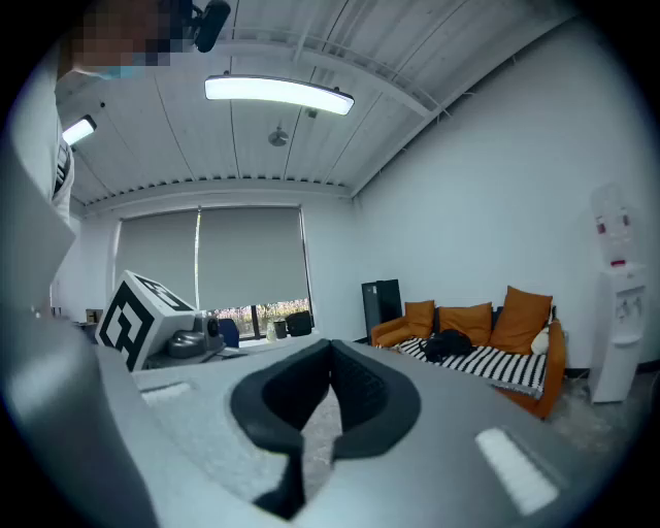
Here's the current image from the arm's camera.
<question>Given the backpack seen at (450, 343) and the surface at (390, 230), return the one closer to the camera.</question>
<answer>The backpack seen at (450, 343) is closer to the camera.</answer>
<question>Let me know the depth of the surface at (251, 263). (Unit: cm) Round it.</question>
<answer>Roughly 221 centimeters.</answer>
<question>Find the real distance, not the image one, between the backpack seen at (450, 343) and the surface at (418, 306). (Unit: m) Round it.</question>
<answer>Approximately 0.71 meters.</answer>
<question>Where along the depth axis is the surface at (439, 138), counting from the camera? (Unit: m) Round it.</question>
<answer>Roughly 1.30 meters.</answer>
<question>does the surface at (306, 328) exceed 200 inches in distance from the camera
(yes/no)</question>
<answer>No</answer>
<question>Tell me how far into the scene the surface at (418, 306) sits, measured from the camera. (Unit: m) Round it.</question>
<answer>I'd estimate 1.67 meters.</answer>
